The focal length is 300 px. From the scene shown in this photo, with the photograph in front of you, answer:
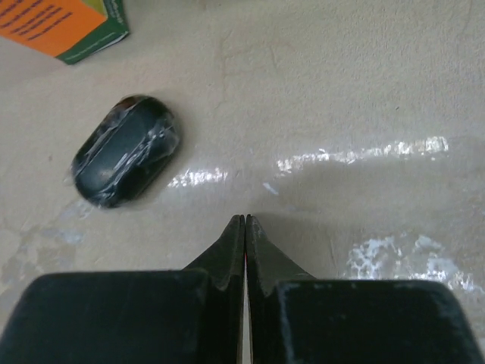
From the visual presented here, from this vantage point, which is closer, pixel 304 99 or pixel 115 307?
pixel 115 307

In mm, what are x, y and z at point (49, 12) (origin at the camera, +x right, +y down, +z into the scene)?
(-93, -81, 137)

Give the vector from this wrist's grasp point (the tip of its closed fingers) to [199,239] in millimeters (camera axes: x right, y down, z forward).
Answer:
(-26, 11, 15)

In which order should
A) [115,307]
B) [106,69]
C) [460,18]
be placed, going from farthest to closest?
[106,69] → [460,18] → [115,307]

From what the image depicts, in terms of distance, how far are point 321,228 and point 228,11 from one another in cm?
12.5

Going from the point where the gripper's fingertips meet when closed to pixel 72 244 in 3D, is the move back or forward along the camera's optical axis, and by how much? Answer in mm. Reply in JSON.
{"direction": "forward", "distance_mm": 33}

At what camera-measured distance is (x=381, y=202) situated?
14.4 cm

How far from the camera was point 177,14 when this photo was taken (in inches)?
6.51

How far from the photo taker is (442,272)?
13.9 cm

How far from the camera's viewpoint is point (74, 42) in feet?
0.527

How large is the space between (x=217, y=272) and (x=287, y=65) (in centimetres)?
11.7

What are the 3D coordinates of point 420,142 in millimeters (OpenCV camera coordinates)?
(82, -21, 140)

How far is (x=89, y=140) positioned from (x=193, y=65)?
0.223ft

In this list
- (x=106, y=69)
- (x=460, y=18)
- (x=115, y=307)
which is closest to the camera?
(x=115, y=307)

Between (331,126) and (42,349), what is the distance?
0.143 m

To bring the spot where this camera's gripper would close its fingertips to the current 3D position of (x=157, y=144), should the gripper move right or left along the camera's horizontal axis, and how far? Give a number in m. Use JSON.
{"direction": "left", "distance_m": 0.044}

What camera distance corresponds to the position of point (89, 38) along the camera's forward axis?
0.162m

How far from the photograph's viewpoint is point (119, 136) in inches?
5.74

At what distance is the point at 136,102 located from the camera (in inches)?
5.78

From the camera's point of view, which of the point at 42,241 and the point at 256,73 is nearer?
the point at 256,73

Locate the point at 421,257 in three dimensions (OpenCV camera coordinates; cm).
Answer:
(8.2, 3.4, 14.1)

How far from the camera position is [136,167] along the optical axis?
14.8 cm

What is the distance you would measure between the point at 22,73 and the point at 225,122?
14.0 cm

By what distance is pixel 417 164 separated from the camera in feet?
0.462

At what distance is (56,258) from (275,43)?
18.2 centimetres

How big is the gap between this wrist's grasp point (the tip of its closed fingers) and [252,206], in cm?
1.2
